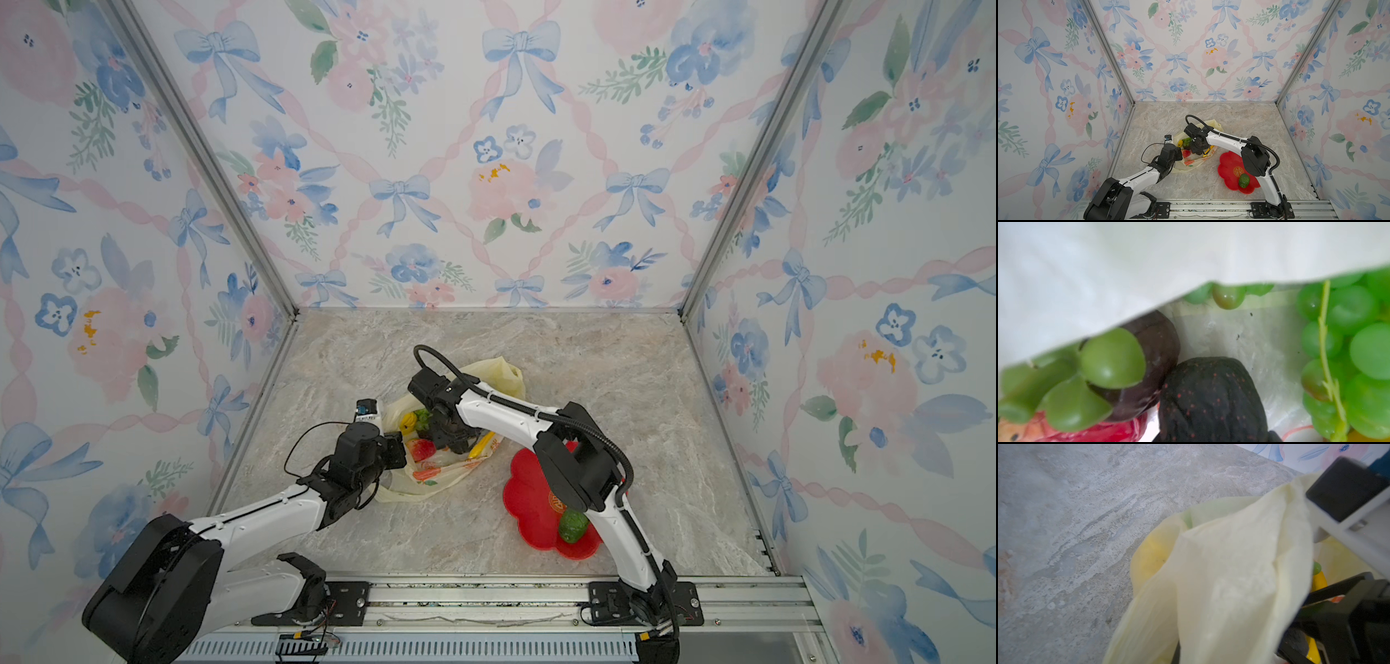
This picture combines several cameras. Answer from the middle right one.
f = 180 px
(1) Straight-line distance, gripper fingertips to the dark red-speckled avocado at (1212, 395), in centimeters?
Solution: 3.7 centimeters
